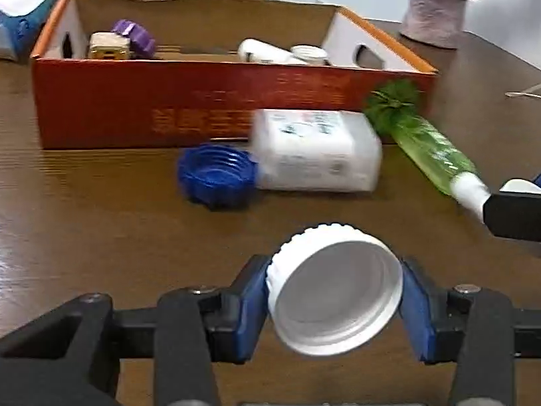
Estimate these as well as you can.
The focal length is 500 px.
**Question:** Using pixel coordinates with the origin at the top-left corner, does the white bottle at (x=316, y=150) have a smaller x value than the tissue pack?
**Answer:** No

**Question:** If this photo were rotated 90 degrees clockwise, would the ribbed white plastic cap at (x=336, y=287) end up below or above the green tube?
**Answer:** Above

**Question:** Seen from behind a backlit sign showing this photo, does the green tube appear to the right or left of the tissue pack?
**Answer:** Left

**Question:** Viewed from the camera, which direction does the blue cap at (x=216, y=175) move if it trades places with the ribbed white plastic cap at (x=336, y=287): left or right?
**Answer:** Right

